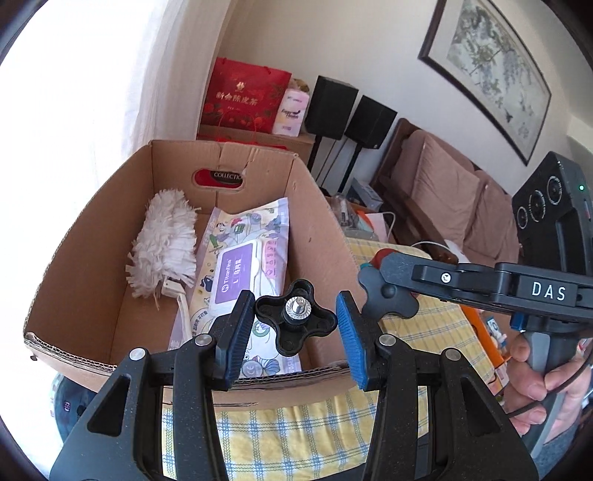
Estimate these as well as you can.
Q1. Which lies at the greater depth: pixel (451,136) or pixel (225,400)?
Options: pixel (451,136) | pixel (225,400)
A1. pixel (451,136)

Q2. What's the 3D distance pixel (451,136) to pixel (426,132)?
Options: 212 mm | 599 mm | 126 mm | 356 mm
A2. 356 mm

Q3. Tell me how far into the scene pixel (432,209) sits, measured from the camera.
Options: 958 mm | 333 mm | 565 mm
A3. 958 mm

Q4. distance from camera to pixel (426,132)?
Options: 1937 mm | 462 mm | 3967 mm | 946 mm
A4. 946 mm

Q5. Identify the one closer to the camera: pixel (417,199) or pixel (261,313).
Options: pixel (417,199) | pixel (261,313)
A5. pixel (261,313)

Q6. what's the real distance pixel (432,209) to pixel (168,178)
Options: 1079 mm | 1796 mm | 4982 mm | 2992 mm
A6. 1079 mm

